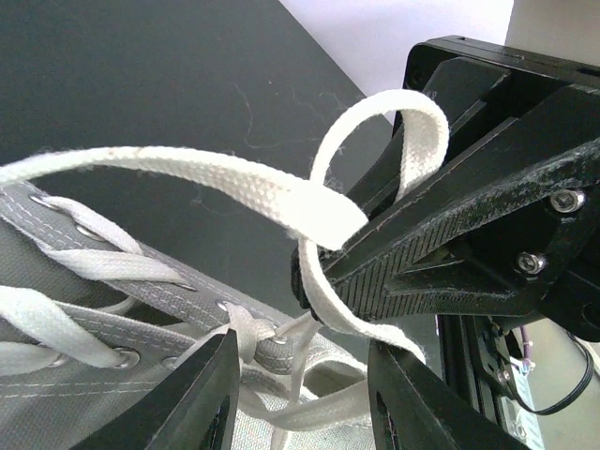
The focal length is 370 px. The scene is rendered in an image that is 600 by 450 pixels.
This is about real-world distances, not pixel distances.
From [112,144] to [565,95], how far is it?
0.661 feet

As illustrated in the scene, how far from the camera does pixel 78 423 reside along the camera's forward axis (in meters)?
0.106

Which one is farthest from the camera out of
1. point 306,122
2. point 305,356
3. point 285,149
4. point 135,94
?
point 306,122

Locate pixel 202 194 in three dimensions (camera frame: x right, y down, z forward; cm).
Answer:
(-6.1, -2.0, 22.9)

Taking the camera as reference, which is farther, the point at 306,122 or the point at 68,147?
the point at 306,122

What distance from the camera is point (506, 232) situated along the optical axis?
0.107 meters

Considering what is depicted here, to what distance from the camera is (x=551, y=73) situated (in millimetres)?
100

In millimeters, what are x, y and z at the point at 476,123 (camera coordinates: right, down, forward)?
(49, -29, 103)

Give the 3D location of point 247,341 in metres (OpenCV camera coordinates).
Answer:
(-0.018, 0.039, 0.127)

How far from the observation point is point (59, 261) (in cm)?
10.5

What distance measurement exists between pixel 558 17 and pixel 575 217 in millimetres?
69

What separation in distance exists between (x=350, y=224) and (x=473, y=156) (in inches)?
1.33

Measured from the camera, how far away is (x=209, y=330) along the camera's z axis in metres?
0.121

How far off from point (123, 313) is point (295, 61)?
1.338ft

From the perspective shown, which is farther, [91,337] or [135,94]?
[135,94]

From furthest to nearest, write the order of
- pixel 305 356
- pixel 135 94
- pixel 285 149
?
pixel 285 149
pixel 135 94
pixel 305 356

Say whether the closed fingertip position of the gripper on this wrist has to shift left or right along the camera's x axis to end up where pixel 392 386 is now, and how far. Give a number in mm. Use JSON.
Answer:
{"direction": "right", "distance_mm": 17}

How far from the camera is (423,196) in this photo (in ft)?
0.271

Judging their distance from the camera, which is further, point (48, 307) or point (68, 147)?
point (68, 147)

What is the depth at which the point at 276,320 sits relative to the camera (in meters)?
0.140

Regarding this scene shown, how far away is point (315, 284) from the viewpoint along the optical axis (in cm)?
7.8

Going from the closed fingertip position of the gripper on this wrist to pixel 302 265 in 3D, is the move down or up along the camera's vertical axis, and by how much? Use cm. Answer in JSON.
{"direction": "up", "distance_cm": 2.5}

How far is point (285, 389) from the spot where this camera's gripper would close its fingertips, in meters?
0.050

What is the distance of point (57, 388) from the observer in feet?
0.338

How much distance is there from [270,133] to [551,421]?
0.472 m

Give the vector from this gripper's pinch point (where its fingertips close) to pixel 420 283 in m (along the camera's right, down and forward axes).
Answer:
(0.031, -0.018, 0.002)
